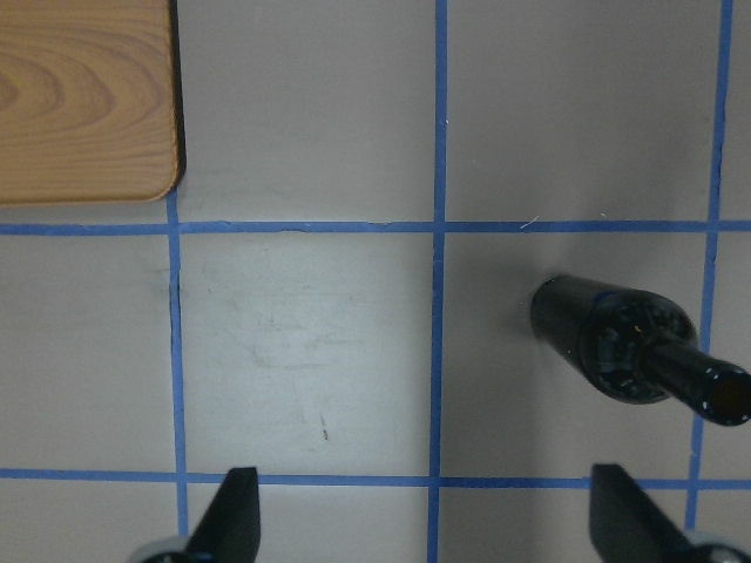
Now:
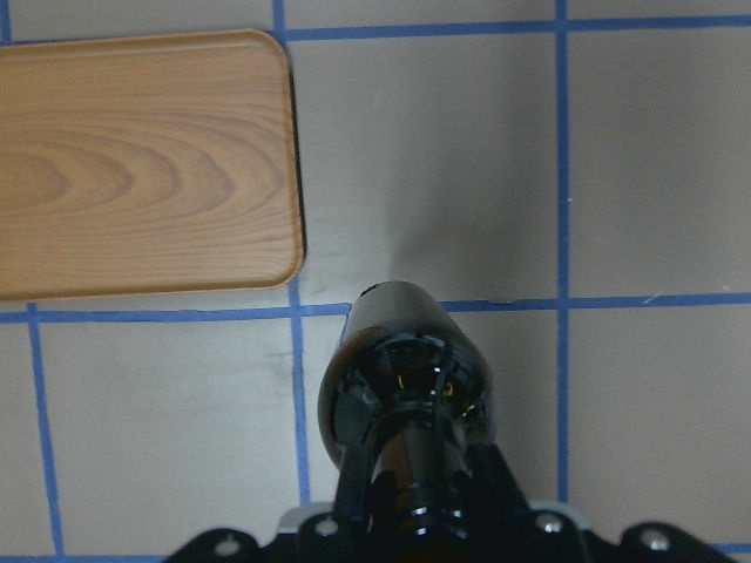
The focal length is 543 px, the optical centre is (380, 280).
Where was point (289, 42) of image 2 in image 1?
out of view
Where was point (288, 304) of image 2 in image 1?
[166, 220]
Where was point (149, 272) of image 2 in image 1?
[31, 185]
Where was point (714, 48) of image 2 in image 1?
out of view
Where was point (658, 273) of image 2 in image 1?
[535, 199]
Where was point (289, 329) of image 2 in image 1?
[167, 245]
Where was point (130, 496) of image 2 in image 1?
[9, 412]
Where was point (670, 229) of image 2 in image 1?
[547, 154]
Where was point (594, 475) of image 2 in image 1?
[471, 404]
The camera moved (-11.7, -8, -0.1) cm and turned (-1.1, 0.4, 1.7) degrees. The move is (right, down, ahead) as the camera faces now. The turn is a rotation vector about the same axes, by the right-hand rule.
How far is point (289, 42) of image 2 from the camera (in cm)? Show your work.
Match in image 1: out of view, so can't triangulate
Depth ≈ 46.7 cm
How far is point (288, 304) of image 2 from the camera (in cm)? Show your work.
Match in image 1: (166, 220)
Lens distortion: small
With the camera's turn undone = (166, 220) rotated by (1.1, -0.4, -1.7) degrees = (159, 216)
Parallax in x = 159 − 288 = -129 px
Pixels from centre = 159 − 380 = -221 px
Depth = (focal length × move right − pixels from centre × move ahead) ÷ parallax = (543 × (-11.7) − (-221) × (-0.1)) ÷ (-129) = (-6353.1 − 22.1) ÷ (-129) = -6375.2 ÷ (-129) = 49.4 cm
